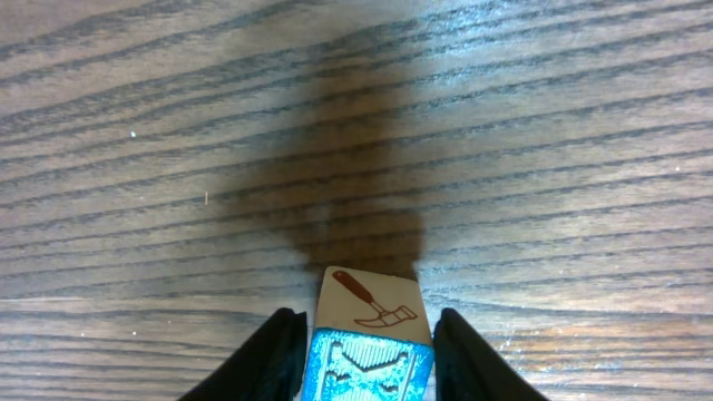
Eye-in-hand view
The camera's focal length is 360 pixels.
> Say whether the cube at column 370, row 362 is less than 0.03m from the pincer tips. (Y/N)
Y
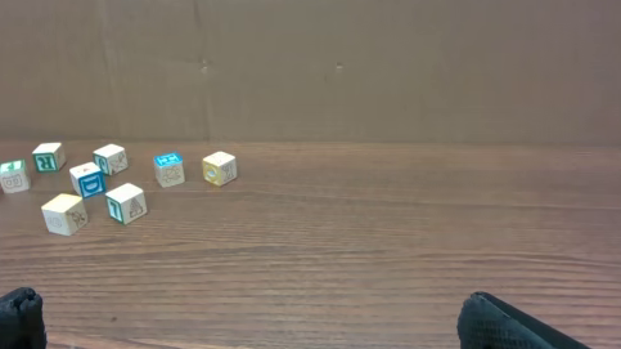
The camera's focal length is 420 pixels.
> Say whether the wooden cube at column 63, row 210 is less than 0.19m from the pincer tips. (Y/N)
N
